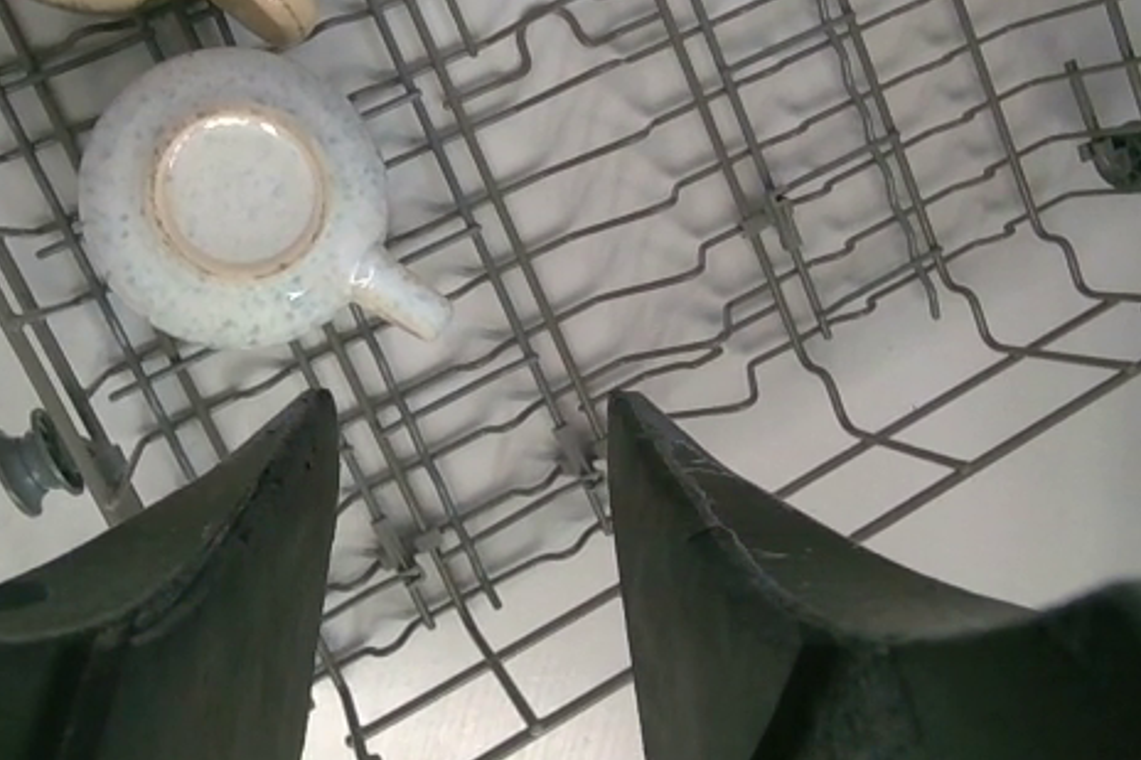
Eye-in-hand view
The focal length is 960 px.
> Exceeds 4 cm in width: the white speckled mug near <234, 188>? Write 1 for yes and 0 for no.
1
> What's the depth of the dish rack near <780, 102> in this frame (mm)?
428 mm.
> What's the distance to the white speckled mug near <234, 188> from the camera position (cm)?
27.7 cm.
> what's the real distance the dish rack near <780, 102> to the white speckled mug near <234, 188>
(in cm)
26.1 cm.
